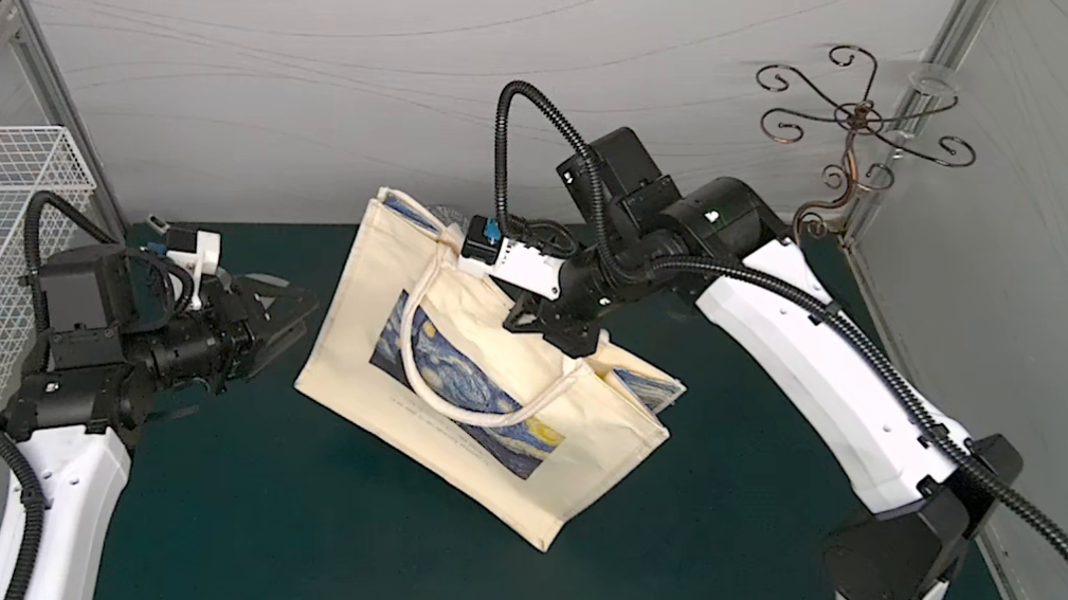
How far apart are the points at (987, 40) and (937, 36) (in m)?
0.059
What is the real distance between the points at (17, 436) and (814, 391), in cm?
52.3
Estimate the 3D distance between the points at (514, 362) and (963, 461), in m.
0.387
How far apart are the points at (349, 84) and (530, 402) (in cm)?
56.1
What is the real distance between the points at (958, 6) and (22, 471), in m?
1.137
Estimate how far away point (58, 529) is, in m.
0.465
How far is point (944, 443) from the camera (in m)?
0.476
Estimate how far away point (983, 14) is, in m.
0.969
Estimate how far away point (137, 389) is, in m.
0.563
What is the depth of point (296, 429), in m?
0.940
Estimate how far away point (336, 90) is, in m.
1.057
